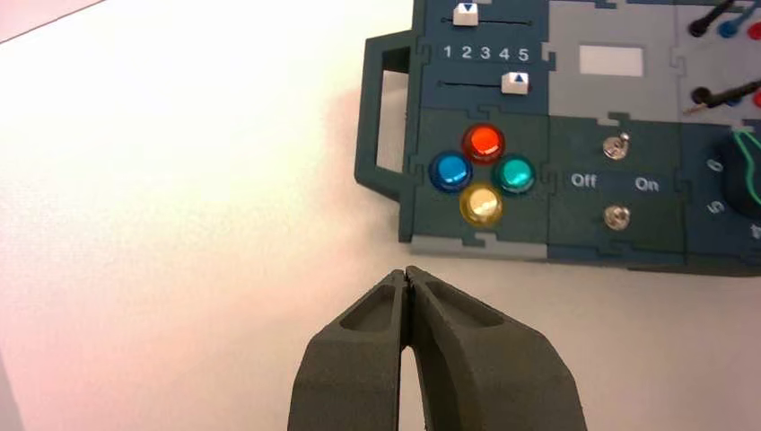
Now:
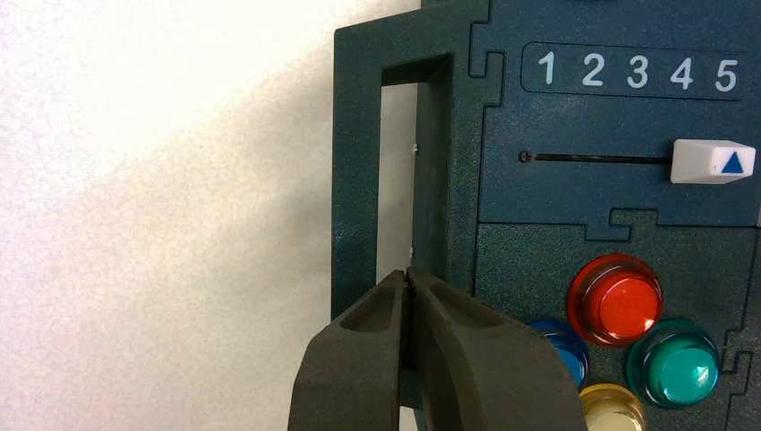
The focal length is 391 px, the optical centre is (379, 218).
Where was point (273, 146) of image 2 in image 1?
[337, 120]
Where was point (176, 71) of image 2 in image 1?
[297, 87]
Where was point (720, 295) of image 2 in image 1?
[523, 144]
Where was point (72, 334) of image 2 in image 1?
[226, 208]
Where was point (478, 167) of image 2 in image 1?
[415, 89]
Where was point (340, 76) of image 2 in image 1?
[366, 60]
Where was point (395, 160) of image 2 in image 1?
[395, 127]
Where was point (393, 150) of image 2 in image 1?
[395, 122]
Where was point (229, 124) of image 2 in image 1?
[318, 110]
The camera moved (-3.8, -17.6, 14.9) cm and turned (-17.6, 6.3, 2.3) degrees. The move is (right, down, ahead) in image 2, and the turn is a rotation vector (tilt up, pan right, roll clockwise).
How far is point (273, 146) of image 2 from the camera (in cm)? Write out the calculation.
In image 1: (337, 120)
Lens distortion: small
Corrected for the turn = (337, 120) rotated by (17.6, -6.3, -2.3) degrees = (276, -24)
Disparity in y = -24 - 146 = -170 px
Pixels from centre = -24 - 218 = -242 px
Depth = (focal length · move down - pixels from centre · move ahead) / disparity = (391 · (-17.6) - (-242) · 14.9) / (-170) = (-6881.6 - (-3605.8)) / (-170) = -3275.8 / (-170) = 19.3 cm
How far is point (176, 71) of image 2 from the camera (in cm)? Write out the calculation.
In image 1: (297, 87)
Lens distortion: small
Corrected for the turn = (297, 87) rotated by (17.6, -6.3, -2.3) degrees = (222, -70)
Disparity in y = -70 - 71 = -141 px
Pixels from centre = -70 - 218 = -288 px
Depth = (focal length · move down - pixels from centre · move ahead) / disparity = (391 · (-17.6) - (-288) · 14.9) / (-141) = (-6881.6 - (-4291.2)) / (-141) = -2590.4 / (-141) = 18.4 cm
